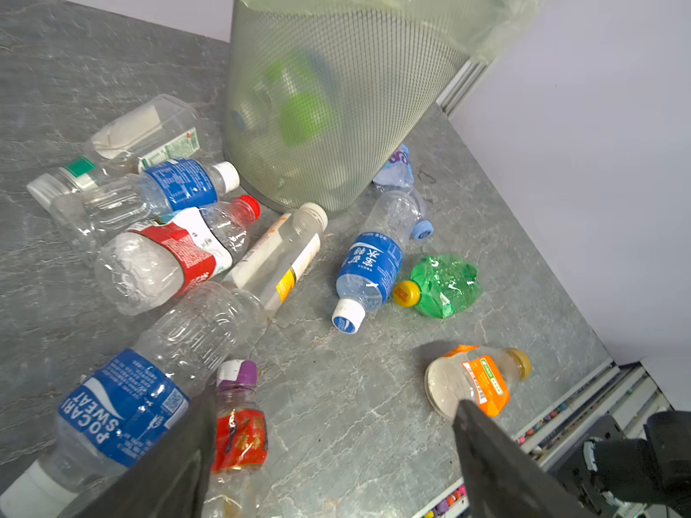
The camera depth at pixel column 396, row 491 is 0.287 metres.
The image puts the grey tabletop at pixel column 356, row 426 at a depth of 0.298 metres.
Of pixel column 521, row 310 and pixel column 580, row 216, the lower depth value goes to pixel column 521, row 310.
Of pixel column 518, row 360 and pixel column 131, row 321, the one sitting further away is pixel column 518, row 360.
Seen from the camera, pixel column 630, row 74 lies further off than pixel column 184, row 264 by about 0.365 metres.
